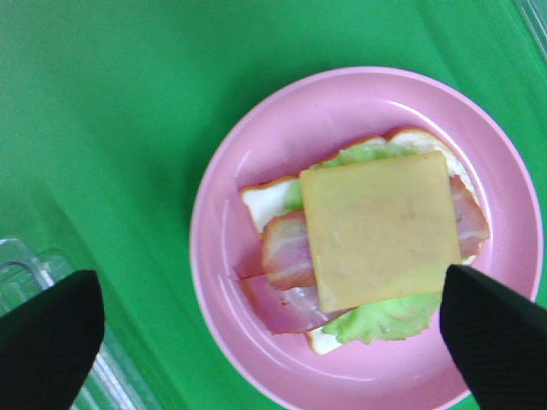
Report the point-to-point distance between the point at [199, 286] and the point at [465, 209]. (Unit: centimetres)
16.2 cm
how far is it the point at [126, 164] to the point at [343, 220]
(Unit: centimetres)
13.4 cm
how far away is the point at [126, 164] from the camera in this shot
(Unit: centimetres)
25.7 cm
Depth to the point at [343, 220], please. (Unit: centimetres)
24.5 cm
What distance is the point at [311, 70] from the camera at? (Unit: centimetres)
26.7 cm
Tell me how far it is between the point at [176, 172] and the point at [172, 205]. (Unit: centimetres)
2.0 cm
